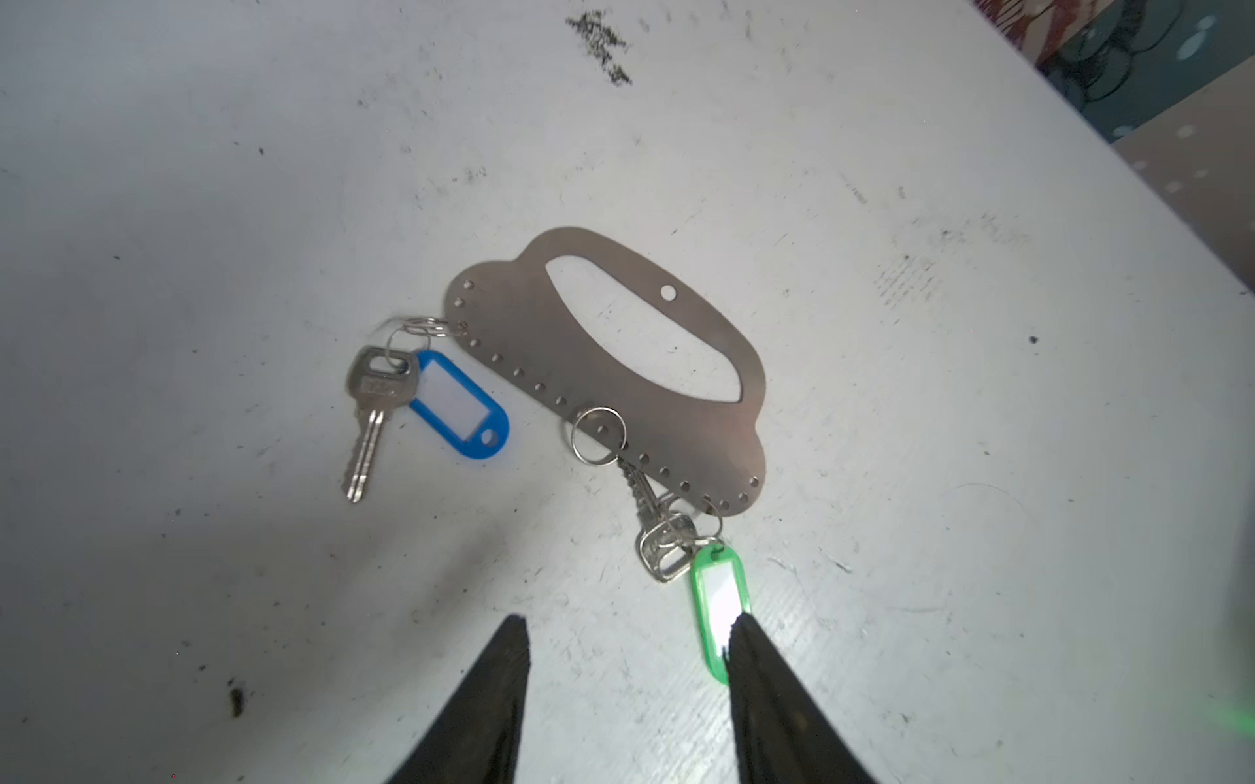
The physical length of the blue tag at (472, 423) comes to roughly 42 millimetres.
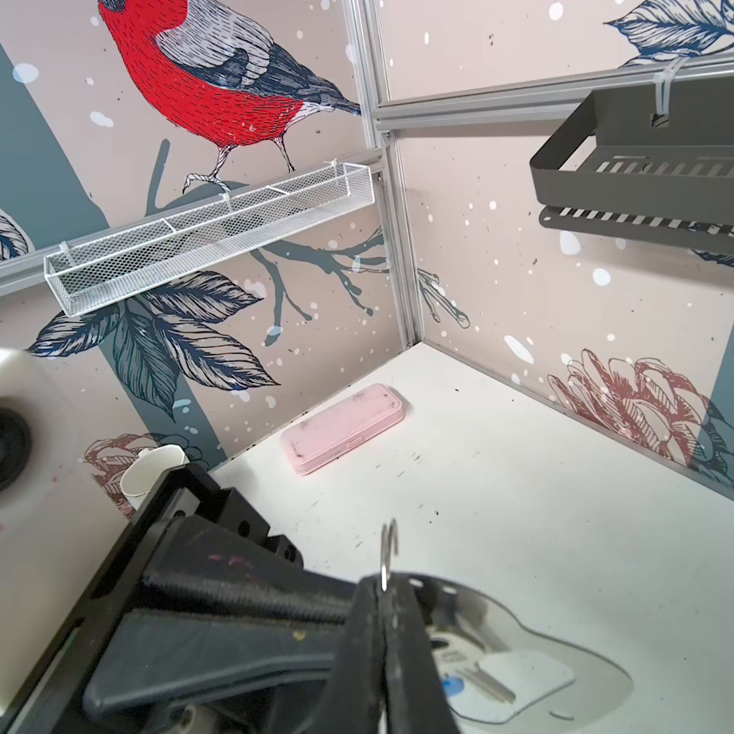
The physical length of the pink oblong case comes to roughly 204 millimetres.
